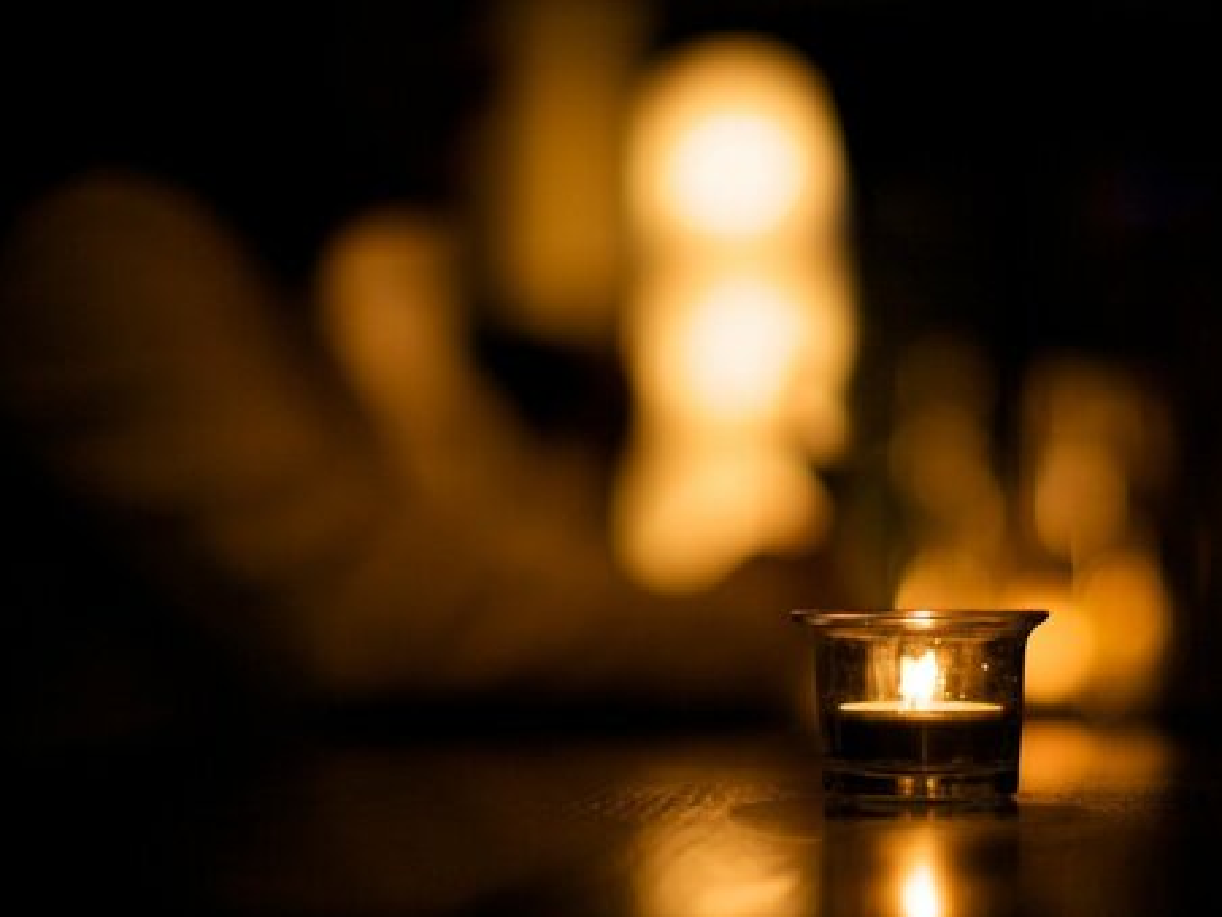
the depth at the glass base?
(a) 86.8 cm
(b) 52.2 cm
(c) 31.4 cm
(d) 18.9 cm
b
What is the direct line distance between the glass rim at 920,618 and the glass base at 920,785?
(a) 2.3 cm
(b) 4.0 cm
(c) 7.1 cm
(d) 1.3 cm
b
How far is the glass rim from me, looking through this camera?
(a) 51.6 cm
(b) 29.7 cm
a
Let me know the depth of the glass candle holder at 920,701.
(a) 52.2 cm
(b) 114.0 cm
a
